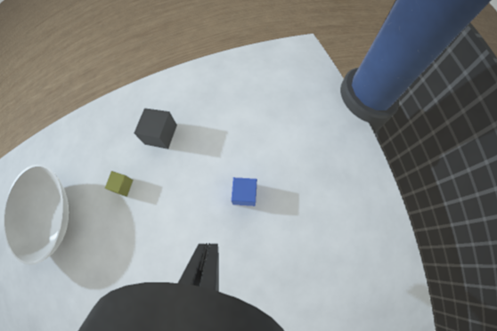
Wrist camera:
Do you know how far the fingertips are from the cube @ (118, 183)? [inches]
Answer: 7
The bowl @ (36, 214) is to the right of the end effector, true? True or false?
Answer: false
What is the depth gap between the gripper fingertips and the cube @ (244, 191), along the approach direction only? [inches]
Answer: 4
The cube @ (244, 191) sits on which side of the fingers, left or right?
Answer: right
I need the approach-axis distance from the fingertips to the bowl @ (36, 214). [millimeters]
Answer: 124
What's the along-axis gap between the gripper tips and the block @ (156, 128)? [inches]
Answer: 6
